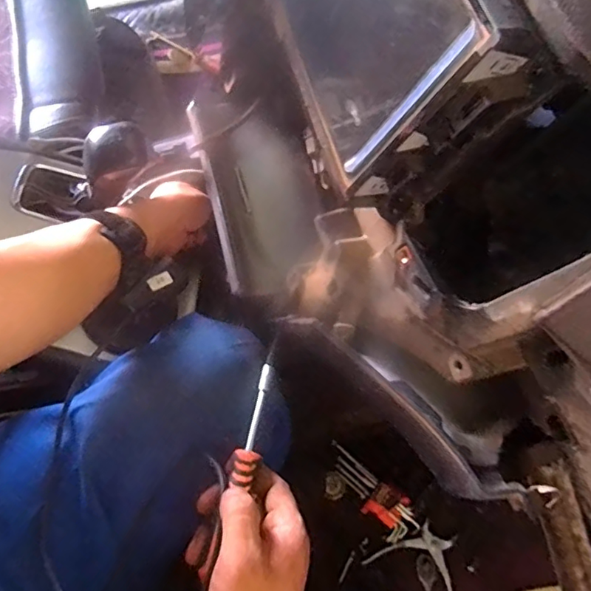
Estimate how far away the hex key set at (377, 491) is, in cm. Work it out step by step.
Edge pixels: (332, 443), (412, 535)
True size: about 18.8 cm
Apparent size = sqrt((412 - 332)^2 + (535 - 443)^2) = 122 px
Focal length: about 520 px
Depth = focal length * true size / apparent size = 520 * 18.8 / 122 = 80.1 cm
